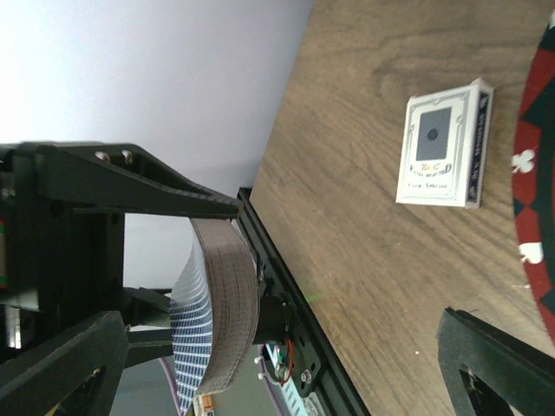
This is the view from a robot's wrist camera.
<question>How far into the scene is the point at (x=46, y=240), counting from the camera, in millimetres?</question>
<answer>137 millimetres</answer>
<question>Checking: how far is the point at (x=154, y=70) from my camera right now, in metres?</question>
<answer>0.532 metres</answer>
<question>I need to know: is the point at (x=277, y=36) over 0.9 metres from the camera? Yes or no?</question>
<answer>no</answer>
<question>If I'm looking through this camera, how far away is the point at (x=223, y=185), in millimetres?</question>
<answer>688 millimetres</answer>
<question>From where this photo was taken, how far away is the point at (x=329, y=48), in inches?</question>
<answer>17.6 inches</answer>
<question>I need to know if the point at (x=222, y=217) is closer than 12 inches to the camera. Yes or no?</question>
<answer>yes</answer>
